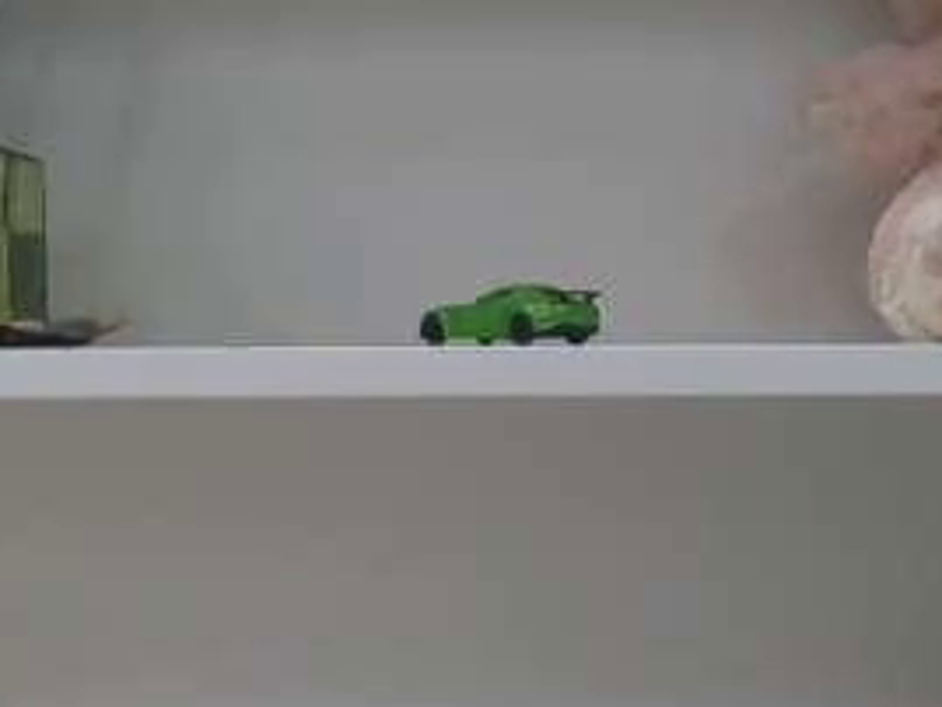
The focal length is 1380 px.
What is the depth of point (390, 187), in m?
0.728
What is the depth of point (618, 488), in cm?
74.4
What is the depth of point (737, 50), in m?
0.714
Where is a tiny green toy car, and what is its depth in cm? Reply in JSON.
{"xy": [516, 313], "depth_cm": 55.3}
